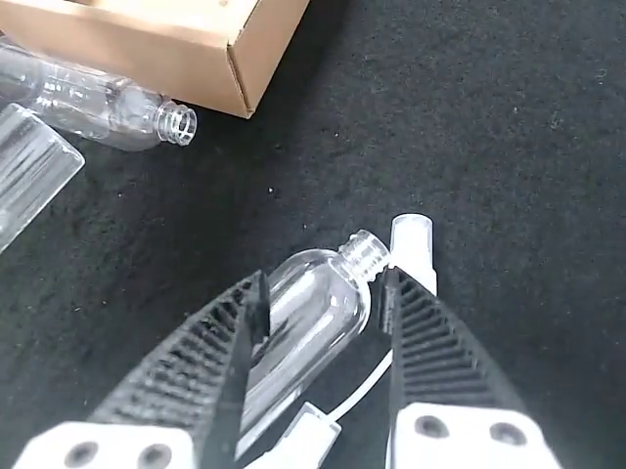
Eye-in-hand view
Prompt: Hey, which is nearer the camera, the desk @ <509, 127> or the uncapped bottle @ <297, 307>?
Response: the uncapped bottle

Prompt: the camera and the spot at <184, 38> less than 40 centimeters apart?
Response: yes

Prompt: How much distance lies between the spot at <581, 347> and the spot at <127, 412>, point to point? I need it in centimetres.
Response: roughly 16.5 centimeters

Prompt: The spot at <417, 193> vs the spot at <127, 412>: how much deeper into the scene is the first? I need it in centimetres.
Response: roughly 11.6 centimeters

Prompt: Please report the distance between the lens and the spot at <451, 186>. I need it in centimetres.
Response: roughly 20.3 centimeters

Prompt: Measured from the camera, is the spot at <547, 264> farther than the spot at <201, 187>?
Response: no

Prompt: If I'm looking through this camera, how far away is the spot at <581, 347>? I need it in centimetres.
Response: roughly 17.4 centimeters

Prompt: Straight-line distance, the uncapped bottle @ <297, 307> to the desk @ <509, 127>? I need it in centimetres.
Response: roughly 13.8 centimeters

